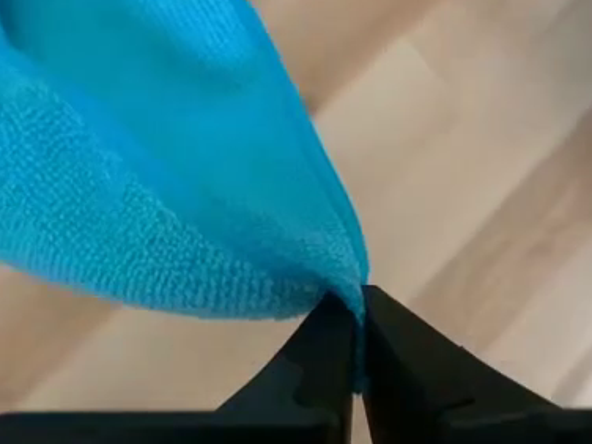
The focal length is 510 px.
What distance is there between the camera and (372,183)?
0.705 feet

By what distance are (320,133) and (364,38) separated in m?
0.04

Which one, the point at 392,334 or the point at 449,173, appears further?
the point at 449,173

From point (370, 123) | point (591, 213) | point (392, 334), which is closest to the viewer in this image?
point (392, 334)

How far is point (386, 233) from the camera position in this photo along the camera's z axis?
218 mm

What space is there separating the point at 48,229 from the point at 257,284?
0.06 m

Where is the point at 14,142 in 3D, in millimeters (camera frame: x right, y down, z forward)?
(-70, -20, 128)

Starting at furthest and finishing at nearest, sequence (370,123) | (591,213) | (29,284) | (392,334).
1. (591,213)
2. (370,123)
3. (29,284)
4. (392,334)

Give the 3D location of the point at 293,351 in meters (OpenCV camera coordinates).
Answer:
(0.000, 0.019, 0.074)

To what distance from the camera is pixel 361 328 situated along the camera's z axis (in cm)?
8.7

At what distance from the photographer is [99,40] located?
157 mm

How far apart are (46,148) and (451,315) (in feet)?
0.58

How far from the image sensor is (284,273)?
110mm

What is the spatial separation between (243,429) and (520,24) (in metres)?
0.24

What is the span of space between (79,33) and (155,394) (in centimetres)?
13.4

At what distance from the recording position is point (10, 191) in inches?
5.01

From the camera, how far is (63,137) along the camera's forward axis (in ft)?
0.41

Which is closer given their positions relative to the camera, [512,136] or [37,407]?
[37,407]

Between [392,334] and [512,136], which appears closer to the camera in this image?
[392,334]

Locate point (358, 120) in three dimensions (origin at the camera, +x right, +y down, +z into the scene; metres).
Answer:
(0.026, -0.042, 0.211)

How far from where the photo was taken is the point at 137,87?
15.3 centimetres

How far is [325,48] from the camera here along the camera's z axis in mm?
205

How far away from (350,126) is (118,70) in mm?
94
